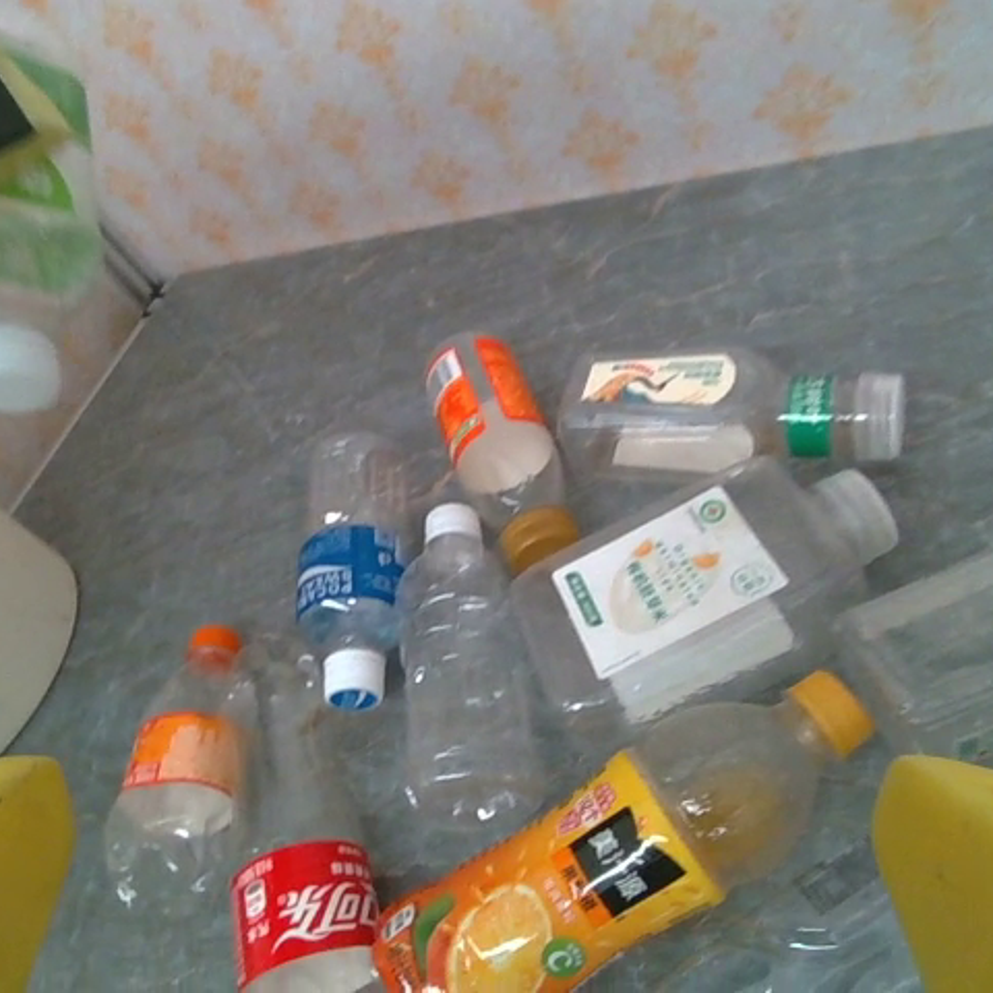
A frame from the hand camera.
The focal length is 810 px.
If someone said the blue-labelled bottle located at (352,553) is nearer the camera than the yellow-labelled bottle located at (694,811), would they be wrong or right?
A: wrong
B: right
A

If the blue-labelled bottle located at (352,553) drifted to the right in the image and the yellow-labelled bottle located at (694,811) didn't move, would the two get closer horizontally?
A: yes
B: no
A

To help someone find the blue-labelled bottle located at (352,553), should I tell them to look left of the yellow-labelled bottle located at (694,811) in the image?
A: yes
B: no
A

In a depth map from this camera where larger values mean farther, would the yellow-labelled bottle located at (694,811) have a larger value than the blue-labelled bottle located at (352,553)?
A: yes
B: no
B

